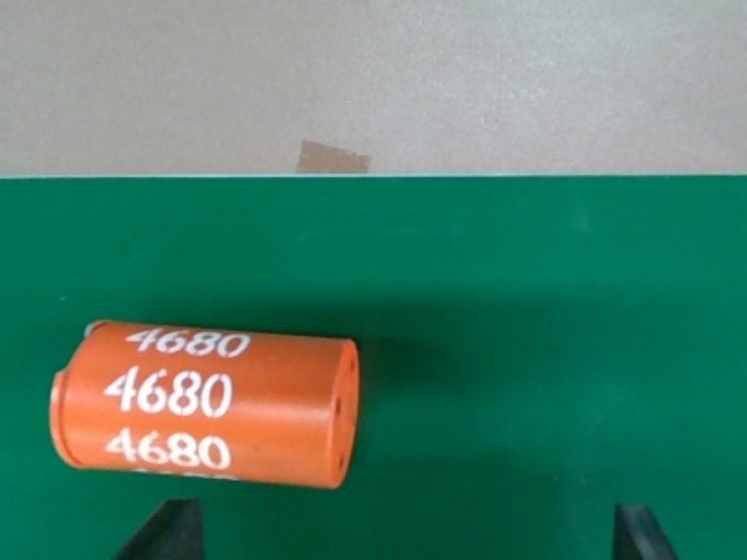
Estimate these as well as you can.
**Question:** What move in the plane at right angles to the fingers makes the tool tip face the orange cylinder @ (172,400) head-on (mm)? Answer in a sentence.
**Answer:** That's 66 mm left and 21 mm up.

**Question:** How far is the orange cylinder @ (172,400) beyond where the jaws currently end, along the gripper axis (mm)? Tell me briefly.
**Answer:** 25 mm ahead.

